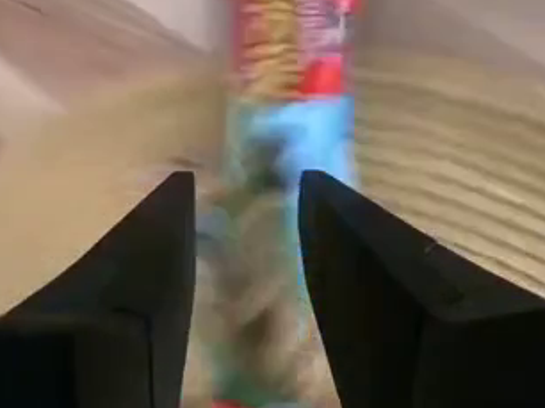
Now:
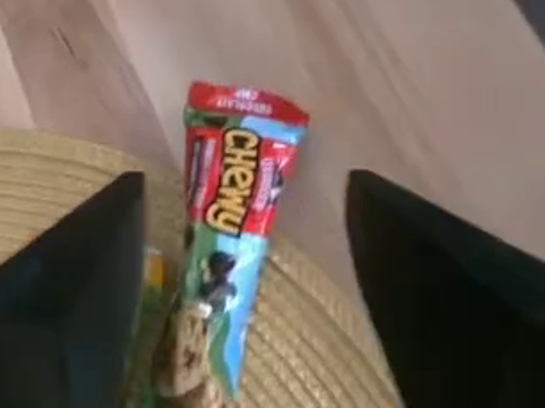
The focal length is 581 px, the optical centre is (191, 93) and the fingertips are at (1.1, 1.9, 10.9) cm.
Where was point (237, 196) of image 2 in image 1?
[279, 53]
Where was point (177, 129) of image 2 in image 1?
[200, 21]
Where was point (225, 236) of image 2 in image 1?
[283, 103]
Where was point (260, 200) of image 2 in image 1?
[312, 51]
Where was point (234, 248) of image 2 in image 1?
[300, 115]
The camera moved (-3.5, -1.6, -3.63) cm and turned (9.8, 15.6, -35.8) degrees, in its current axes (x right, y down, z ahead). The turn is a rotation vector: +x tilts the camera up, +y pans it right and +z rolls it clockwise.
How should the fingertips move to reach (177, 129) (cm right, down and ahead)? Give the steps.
Same point in image 1: (200, 21)
Lens distortion: small
Without the rotation = (200, 21) rotated by (-9.8, -15.6, 35.8) degrees = (60, 85)
Parallax in x = 60 − 177 = -117 px
Pixels from centre = 60 − 191 = -131 px
Depth = (focal length × move right − pixels from centre × move ahead) ÷ parallax = (581 × (-3.5) − (-131) × (-3.63)) ÷ (-117) = (-2033.5 − 475.53) ÷ (-117) = -2509.03 ÷ (-117) = 21.4 cm
Right of the camera = (x − centre x) × depth ÷ focal length = (177 − 191) × 21.4 ÷ 581 = -0.5 cm
Down from the camera = (y − centre y) × depth ÷ focal length = (129 − 93) × 21.4 ÷ 581 = 1.3 cm
Offset = (right, down, depth) − fingertips = (-0.5, 1.3, 21.4) − (1.1, 1.9, 10.9) = (-1.6, -0.6, 10.5) cm
Between the fingers? no
